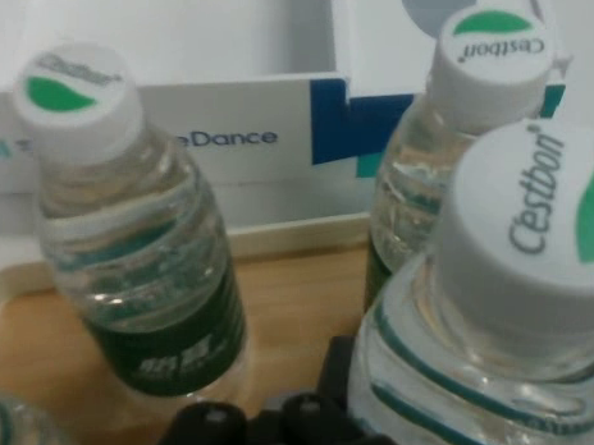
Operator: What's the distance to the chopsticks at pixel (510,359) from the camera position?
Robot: I can't tell, because I don't see any chopsticks.
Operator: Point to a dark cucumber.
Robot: I don't see any dark cucumber in this image.
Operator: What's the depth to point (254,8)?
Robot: The camera sees point (254,8) at a depth of 0.498 metres.
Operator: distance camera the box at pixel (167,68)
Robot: The estimated depth of the box at pixel (167,68) from the camera is 0.471 metres.
